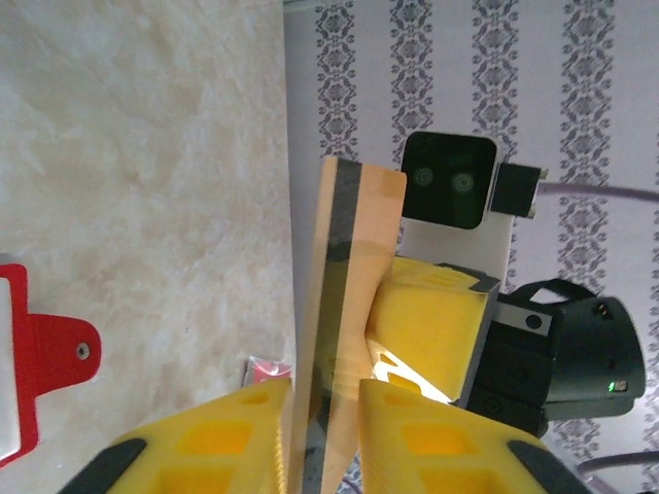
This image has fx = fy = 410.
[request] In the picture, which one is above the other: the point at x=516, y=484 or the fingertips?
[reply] the fingertips
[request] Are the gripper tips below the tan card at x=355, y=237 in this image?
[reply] yes
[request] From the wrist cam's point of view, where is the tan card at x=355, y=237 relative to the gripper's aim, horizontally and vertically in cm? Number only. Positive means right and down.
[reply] [0.6, -3.7]
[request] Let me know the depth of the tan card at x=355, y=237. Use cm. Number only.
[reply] 8.4
